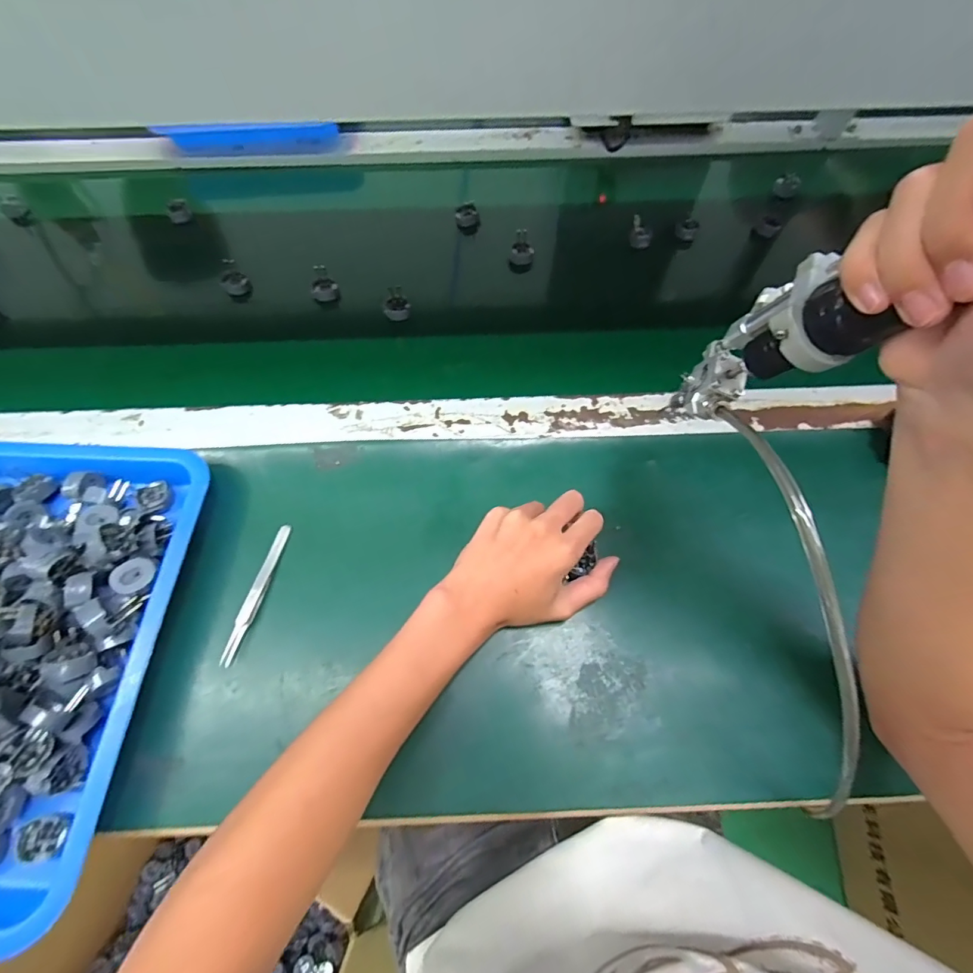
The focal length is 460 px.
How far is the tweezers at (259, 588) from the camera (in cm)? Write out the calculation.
Edges: (290, 526), (221, 666)
Actual span across the view ~ 12.6 cm
Span in pixels = sqrt((290 - 221)**2 + (666 - 526)**2) = 156 px
Distance from the camera = focal length * actual span / span in pixels = 460 * 12.6 / 156 = 37.2 cm
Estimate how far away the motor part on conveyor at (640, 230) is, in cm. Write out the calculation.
Edges: (640, 216), (632, 248)
Actual span across the view ~ 4.1 cm
Span in pixels = sqrt((640 - 632)**2 + (248 - 216)**2) = 33 px
Distance from the camera = focal length * actual span / span in pixels = 460 * 4.1 / 33 = 57.2 cm
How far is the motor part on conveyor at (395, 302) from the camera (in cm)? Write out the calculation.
Edges: (397, 286), (397, 322)
Actual span across the view ~ 4.0 cm
Span in pixels = 322 - 286 = 36 px
Distance from the camera = focal length * actual span / span in pixels = 460 * 4.0 / 36 = 51.1 cm
